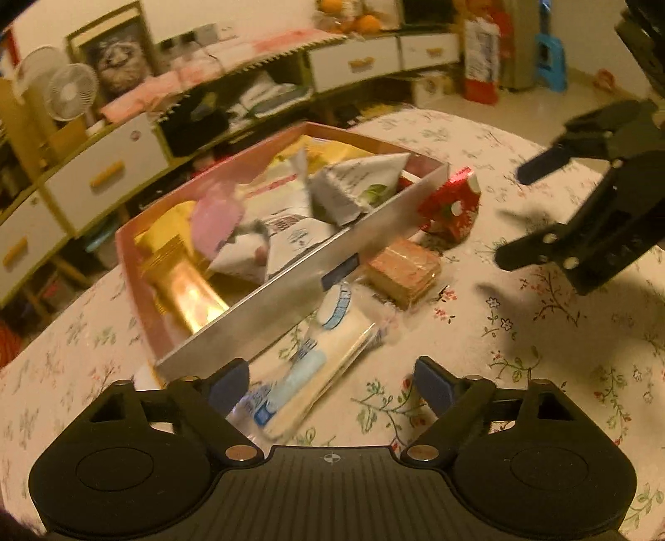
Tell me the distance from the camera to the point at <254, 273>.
approx. 209 mm
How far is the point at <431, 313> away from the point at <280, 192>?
approx. 146 mm
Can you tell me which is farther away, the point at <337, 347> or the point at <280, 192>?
the point at <280, 192>
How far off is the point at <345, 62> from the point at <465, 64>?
approx. 809 mm
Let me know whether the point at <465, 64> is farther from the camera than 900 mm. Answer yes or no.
yes
